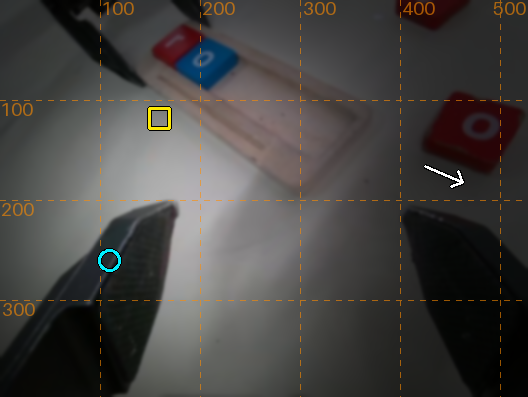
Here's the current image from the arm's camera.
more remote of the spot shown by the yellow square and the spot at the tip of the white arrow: The spot shown by the yellow square
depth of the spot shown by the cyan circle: 2.5 inches
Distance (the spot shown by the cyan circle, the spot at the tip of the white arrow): 5.4 inches
